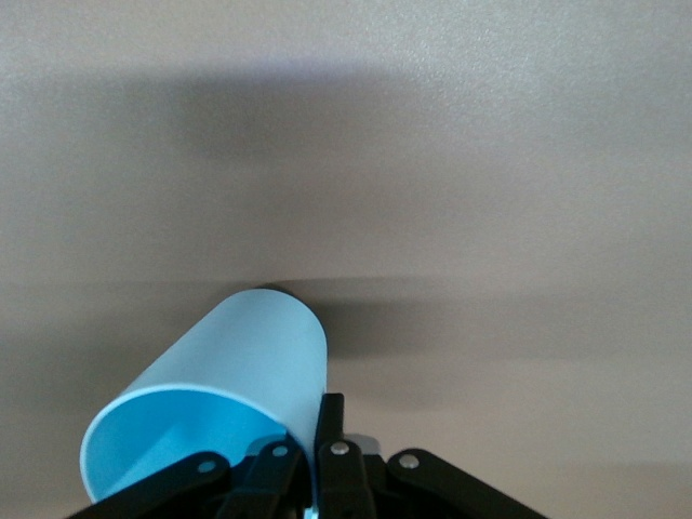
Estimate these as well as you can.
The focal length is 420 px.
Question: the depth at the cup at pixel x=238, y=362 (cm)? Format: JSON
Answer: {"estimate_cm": 12.9}

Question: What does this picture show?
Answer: A light blue cup lies tilted at the black fingers of a gripper, against a plain greyish-beige surface with soft shadows.

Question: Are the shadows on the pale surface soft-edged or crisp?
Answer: Mostly soft-edged

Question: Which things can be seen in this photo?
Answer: A light blue cup, a black gripper and a plain pale surface

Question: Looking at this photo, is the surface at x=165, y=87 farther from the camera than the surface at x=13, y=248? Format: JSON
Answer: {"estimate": false}

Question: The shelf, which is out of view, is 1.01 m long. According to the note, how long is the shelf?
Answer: 1.01 m

